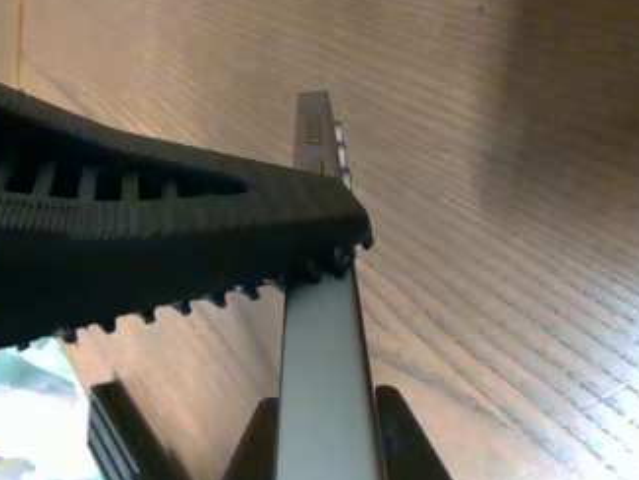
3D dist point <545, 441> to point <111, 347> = 41.8 centimetres
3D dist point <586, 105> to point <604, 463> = 10.5 centimetres
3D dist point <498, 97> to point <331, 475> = 16.7 centimetres
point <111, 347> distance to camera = 54.1 centimetres
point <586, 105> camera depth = 18.5 centimetres
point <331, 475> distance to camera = 7.0 centimetres
